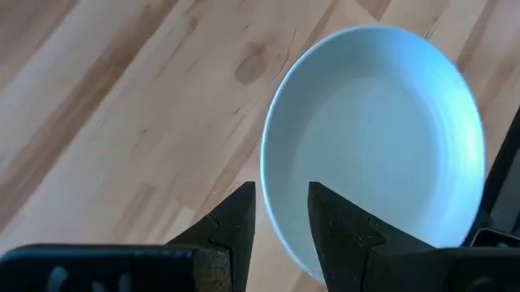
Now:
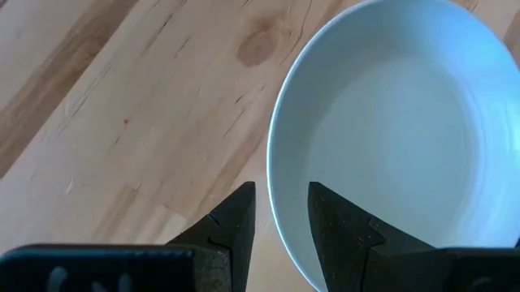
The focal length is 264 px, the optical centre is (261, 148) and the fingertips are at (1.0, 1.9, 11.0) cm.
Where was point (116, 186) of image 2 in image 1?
[135, 183]
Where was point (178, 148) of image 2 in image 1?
[186, 152]
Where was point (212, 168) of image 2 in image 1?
[215, 168]
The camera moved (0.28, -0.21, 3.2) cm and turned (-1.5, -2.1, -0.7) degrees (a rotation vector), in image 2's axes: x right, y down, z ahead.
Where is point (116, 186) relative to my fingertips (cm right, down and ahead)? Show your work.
Match in image 1: (135, 183)
Lens distortion: small
Corrected for the turn = (135, 183) rotated by (1.5, 2.1, 0.7) degrees = (147, 174)
Shift in x = 147 - 116 = 31 px
Pixels from centre = 147 - 261 = -114 px
Depth = (focal length * move right - pixels from centre * move ahead) / shift = (264 * 0.28 - (-114) * 3.2) / 31 = (73.92 - (-364.8)) / 31 = 438.72 / 31 = 14.2 cm
Right of the camera = (x - centre x) * depth / focal length = (116 - 261) * 14.2 / 264 = -7.8 cm
Down from the camera = (y - centre y) * depth / focal length = (186 - 148) * 14.2 / 264 = 2.0 cm
Offset = (right, down, depth) - fingertips = (-7.8, 2.0, 14.2) - (1.0, 1.9, 11.0) = (-8.8, 0.1, 3.2) cm
Is that point where the fingertips would close? no
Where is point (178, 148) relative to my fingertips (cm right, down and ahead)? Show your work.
Match in image 1: (186, 152)
Lens distortion: small
Corrected for the turn = (186, 152) rotated by (1.5, 2.1, 0.7) degrees = (196, 144)
Shift in x = 196 - 178 = 18 px
Pixels from centre = 196 - 261 = -65 px
Depth = (focal length * move right - pixels from centre * move ahead) / shift = (264 * 0.28 - (-65) * 3.2) / 18 = (73.92 - (-208)) / 18 = 281.92 / 18 = 15.7 cm
Right of the camera = (x - centre x) * depth / focal length = (178 - 261) * 15.7 / 264 = -4.9 cm
Down from the camera = (y - centre y) * depth / focal length = (148 - 148) * 15.7 / 264 = 0.0 cm
Offset = (right, down, depth) - fingertips = (-4.9, 0.0, 15.7) - (1.0, 1.9, 11.0) = (-5.9, -1.9, 4.7) cm
Is that point where the fingertips would close? no
